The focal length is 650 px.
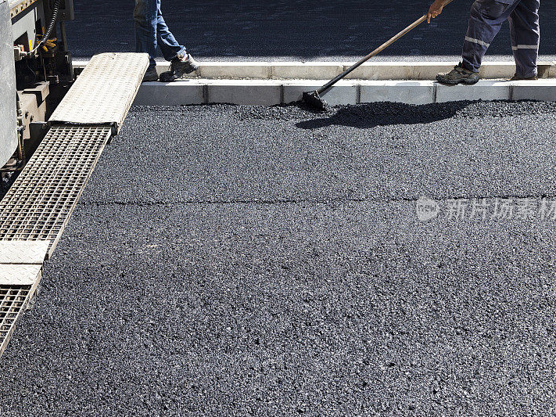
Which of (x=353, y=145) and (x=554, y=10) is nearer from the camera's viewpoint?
(x=353, y=145)

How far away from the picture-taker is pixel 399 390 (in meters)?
2.84

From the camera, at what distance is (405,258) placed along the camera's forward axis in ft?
12.6

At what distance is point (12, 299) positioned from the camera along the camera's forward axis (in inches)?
125

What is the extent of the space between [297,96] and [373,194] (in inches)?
81.3

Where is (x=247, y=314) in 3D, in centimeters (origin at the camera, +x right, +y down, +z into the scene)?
(-16, 54, 333)

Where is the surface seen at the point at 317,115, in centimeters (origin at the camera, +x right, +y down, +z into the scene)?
(36, -86, 605)

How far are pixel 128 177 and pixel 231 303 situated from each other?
1865 mm

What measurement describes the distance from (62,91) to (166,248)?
7.72 feet

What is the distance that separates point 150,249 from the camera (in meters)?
3.95

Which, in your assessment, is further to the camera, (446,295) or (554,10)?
(554,10)

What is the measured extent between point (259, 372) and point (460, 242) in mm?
1685

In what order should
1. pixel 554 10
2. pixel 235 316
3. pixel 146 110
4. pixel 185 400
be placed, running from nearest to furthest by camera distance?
pixel 185 400 < pixel 235 316 < pixel 146 110 < pixel 554 10

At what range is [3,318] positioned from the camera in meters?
2.99

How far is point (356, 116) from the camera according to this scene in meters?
5.97

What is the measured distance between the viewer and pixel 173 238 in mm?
4077

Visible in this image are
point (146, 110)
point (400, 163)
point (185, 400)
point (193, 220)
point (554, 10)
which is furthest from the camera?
point (554, 10)

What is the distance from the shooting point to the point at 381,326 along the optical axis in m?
3.24

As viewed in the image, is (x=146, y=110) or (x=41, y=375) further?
(x=146, y=110)

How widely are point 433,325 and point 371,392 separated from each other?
1.94 feet

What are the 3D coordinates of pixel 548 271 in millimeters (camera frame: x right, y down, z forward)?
(1531, 358, 3700)

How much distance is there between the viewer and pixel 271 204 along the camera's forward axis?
177 inches

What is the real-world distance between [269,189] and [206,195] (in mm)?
455
